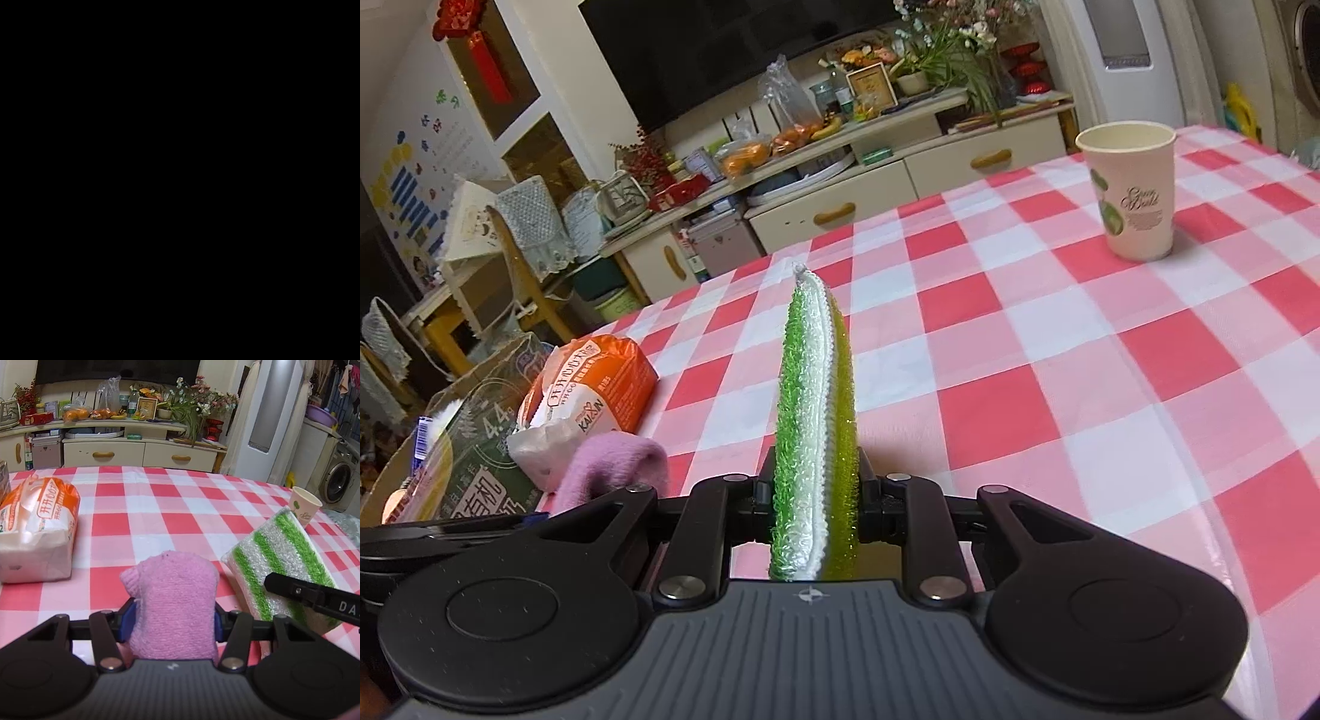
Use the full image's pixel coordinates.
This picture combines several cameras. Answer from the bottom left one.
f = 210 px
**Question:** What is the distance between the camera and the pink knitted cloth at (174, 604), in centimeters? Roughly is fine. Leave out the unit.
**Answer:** 11

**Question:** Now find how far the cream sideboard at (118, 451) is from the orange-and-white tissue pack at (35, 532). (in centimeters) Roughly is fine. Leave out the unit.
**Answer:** 121

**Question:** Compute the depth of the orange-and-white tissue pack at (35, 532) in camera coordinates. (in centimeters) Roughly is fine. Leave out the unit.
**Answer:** 15

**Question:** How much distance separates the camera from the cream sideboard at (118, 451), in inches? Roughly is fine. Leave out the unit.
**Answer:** 47

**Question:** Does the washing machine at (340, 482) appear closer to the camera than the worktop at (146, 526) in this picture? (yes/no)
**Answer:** No

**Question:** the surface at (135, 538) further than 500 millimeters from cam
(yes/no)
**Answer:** No

